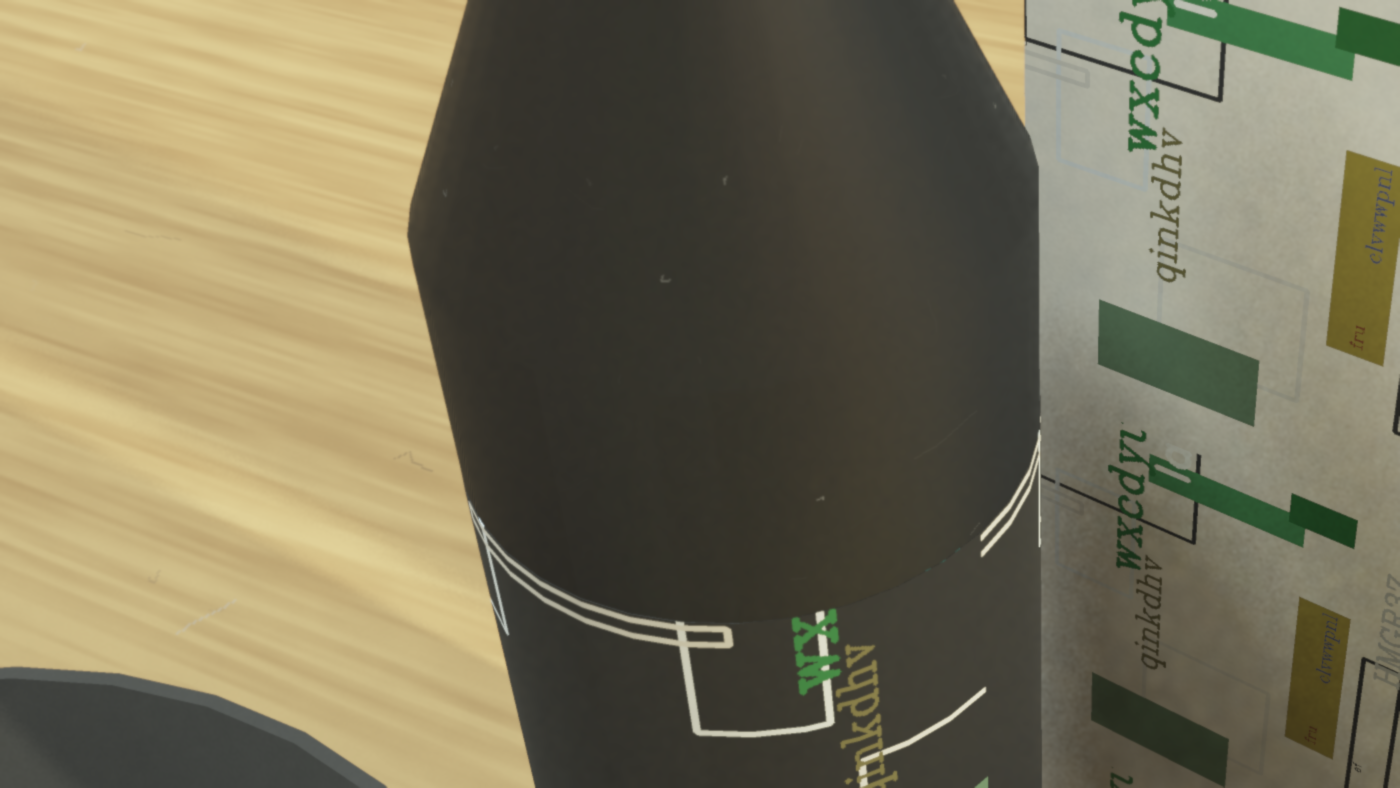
Could you figure out which of the spot at (1177, 697) and the spot at (483, 545) is farther away?

the spot at (1177, 697)

Determine whether the spot at (731, 742) is located at a distance greater than 8.1 in from the camera. Answer yes or no.

yes

Give me the depth of the spot at (990, 187). In inches, please.

~9.6 in

Give me the range from the camera to the spot at (984, 526). In inches, please.

~10.5 in

How far away from the viewer does the spot at (487, 15) sit in inches?

~9.3 in

Measure the spot at (483, 545) to the spot at (487, 15), straight line. In inches, please.

~2.9 in

Using depth, how far is the spot at (990, 187) from the spot at (806, 572) in inches?

~1.9 in

